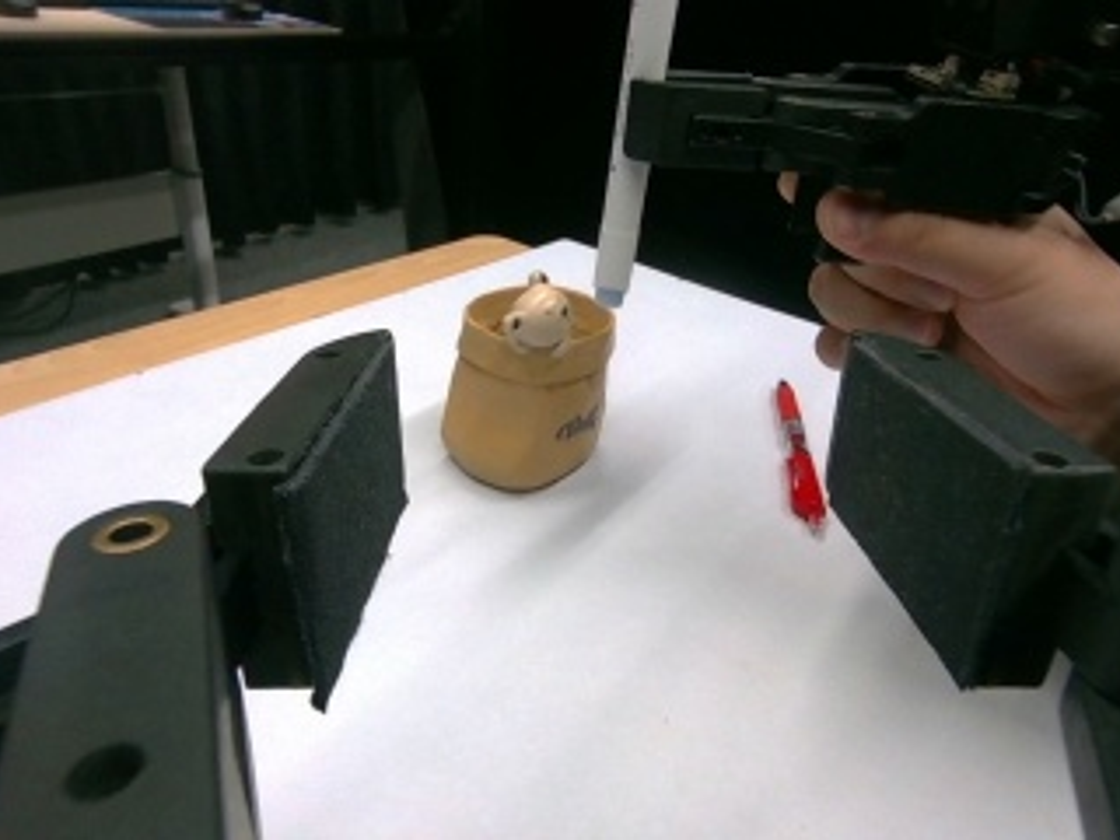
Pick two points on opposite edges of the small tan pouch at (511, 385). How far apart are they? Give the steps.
Actual size ≈ 7.5 cm
Endpoints: (452, 374), (604, 402)
Size in the image = sqrt((604 - 452)^2 + (402 - 374)^2) = 155 px
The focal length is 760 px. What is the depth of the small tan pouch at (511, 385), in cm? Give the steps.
Distance = focal length * actual size / size in the image = 760 * 7.5 / 155 = 36.8 cm
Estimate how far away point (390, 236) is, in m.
2.637
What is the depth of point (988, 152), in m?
0.217
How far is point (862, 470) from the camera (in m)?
0.110
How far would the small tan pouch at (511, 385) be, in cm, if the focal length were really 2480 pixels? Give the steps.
Distance = focal length * actual size / size in the image = 2480 * 7.5 / 155 = 120.0 cm
